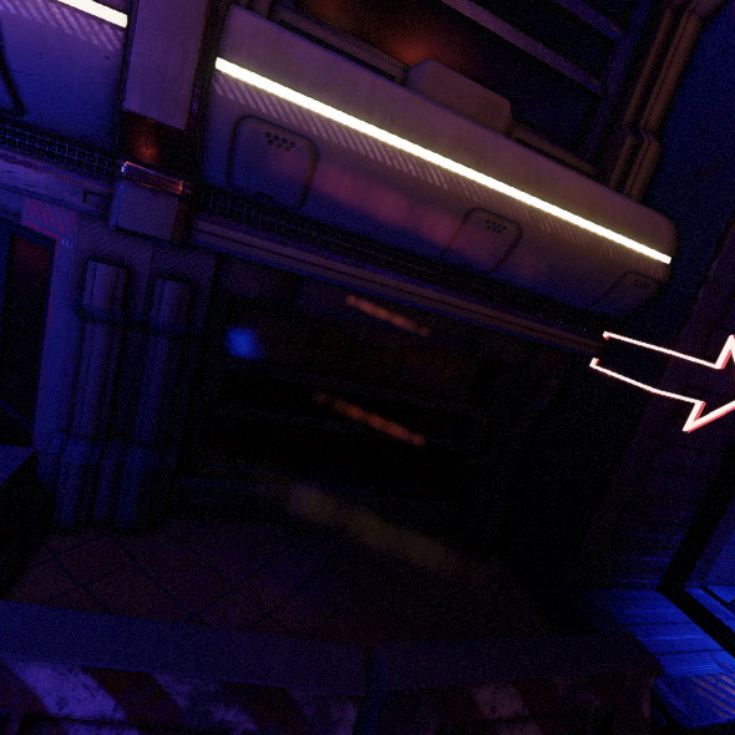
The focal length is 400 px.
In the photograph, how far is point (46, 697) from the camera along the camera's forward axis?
2196mm

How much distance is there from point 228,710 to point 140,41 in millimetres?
3952

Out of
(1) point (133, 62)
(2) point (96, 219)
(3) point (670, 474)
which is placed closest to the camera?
(1) point (133, 62)

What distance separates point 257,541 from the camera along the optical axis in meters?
4.57

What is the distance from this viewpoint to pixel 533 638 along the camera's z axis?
124 inches

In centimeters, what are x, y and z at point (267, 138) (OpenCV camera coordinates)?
(-71, -164, 284)

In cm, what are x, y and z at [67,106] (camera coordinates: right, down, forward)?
(-195, -171, 263)

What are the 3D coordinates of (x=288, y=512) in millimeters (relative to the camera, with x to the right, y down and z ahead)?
(-961, 1768, 4954)

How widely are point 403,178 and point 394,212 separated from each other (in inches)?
10.6

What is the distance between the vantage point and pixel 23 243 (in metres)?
4.37

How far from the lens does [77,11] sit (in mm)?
2393

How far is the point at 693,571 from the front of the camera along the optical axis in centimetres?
521

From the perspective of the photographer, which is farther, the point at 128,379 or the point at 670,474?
the point at 670,474

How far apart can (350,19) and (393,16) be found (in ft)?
1.41

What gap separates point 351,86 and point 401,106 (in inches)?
16.1

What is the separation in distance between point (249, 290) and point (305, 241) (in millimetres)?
850

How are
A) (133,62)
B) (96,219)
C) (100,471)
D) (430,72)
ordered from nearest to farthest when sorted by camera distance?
(133,62) < (96,219) < (430,72) < (100,471)

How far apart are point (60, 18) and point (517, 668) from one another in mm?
5125

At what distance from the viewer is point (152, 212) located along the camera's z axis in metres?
2.85

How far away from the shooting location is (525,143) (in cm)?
432

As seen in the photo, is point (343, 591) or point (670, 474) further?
point (670, 474)

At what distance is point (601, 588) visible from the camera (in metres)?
5.14

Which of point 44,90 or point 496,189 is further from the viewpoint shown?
point 496,189
